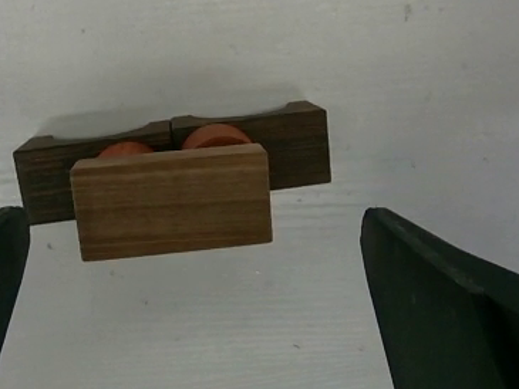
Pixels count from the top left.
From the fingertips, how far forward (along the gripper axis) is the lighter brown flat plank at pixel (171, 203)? 1.0 in more.
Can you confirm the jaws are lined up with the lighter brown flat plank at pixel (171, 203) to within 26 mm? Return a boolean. True
